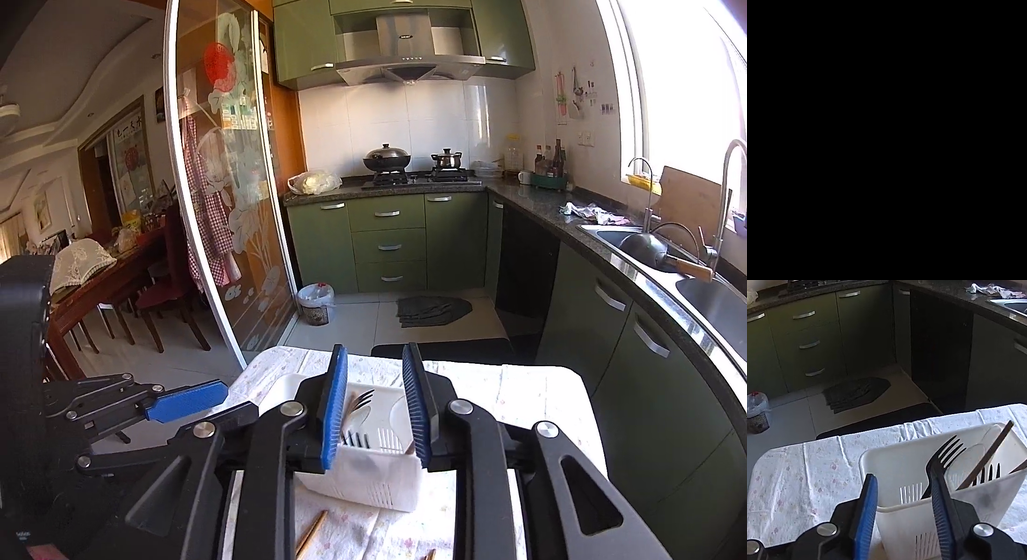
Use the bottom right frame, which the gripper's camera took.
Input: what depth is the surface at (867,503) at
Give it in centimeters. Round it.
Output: 10 centimeters
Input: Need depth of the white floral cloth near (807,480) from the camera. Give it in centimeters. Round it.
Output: 39 centimeters
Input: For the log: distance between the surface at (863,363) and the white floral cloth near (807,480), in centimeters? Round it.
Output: 163 centimeters
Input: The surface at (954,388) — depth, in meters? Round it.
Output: 1.30 meters
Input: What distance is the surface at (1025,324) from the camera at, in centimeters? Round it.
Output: 70 centimeters
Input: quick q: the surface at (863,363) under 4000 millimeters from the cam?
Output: Yes
